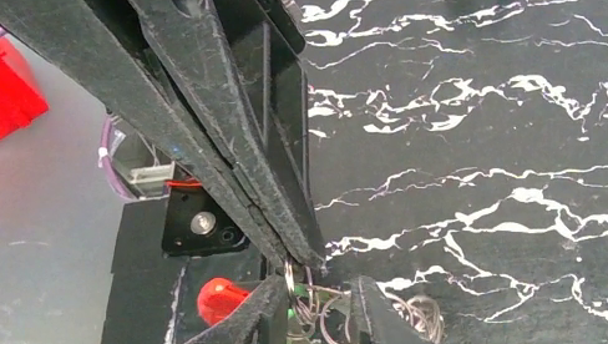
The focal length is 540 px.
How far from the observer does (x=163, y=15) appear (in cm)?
13.9

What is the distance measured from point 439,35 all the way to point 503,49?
0.06 metres

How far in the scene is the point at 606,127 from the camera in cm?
38.4

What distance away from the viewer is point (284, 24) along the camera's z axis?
7.49 inches

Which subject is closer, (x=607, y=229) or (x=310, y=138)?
(x=607, y=229)

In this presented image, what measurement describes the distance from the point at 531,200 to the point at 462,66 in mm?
140

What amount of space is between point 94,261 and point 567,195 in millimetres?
362

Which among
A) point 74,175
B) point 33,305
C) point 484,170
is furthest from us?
point 74,175

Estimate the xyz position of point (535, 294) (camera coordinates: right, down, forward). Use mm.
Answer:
(147, 78, 328)

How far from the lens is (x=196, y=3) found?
0.459 ft

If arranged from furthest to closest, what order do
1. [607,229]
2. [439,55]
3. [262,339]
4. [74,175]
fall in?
1. [74,175]
2. [439,55]
3. [607,229]
4. [262,339]

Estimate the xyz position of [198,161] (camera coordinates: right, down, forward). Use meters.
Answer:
(-0.028, -0.003, 0.149)

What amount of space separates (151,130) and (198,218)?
0.28 m

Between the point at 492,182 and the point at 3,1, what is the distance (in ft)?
1.07

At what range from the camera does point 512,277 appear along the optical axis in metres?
0.34

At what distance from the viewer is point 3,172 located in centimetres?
52.6

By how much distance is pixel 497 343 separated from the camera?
1.041 feet

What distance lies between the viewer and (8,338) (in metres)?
0.42

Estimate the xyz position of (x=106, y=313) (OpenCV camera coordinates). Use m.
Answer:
(-0.146, 0.106, 0.404)

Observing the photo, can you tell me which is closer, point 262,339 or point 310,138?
point 262,339

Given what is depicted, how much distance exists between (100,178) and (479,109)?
0.33 meters

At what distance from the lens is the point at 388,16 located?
1.676 feet

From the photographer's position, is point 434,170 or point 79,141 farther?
point 79,141
